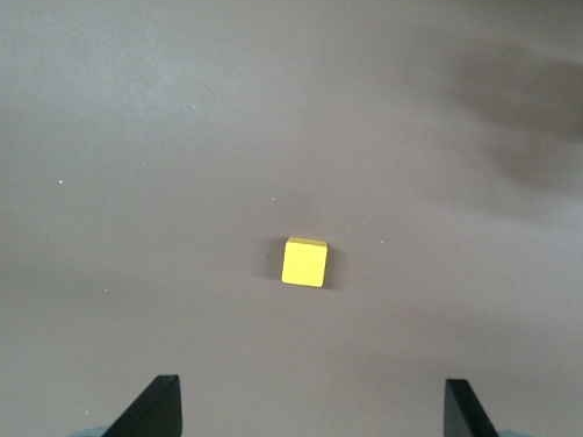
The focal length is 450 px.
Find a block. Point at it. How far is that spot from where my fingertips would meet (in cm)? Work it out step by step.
Where the fingertips would meet: at (317, 389), depth ≈ 16.4 cm
Block: at (306, 260), depth ≈ 53.8 cm
Ahead = object depth − fingertip depth = 53.8 − 16.4 = 37.4 cm
Right of the fingertips ≈ -3.8 cm
Down from the fingertips ≈ -1.8 cm
Straight-line distance = √(ahead² + right² + down²) = √(37.4² + (-3.8)² + (-1.8)²) = 37.6 cm
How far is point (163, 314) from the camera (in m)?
0.586
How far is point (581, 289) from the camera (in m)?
0.610
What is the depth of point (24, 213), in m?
0.562
